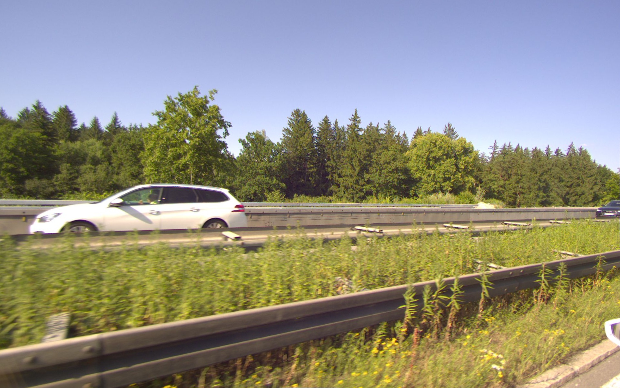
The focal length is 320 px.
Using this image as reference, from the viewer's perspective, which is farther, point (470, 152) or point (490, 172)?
point (490, 172)

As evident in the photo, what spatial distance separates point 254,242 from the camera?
3420mm

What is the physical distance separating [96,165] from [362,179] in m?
57.8

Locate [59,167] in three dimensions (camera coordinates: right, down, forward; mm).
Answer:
(-47627, -5175, 59831)

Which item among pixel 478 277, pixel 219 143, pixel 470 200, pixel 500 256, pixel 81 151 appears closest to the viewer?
pixel 478 277

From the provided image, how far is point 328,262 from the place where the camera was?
265 centimetres

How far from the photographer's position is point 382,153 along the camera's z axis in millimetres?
75534

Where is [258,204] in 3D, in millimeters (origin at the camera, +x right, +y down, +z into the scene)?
(-1436, 204, 8547)

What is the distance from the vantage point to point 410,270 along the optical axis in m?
3.16

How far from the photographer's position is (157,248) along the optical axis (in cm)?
250

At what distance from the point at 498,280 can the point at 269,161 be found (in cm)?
6676

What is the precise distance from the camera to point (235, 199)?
8443 mm

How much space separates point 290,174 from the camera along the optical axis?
257 feet

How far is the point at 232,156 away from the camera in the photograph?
20.4 meters

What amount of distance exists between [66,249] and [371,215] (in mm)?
12526

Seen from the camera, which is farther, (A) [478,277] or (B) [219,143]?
(B) [219,143]

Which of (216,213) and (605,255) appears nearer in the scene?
(605,255)

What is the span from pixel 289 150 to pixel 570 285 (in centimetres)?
7367

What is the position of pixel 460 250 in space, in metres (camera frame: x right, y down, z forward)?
(1.53, 0.53, 3.28)

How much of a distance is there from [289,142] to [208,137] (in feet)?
197

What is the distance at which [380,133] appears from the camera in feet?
259

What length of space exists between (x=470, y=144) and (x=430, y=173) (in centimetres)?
1313

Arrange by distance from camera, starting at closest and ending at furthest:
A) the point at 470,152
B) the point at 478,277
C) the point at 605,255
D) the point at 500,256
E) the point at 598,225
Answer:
the point at 478,277
the point at 500,256
the point at 605,255
the point at 598,225
the point at 470,152
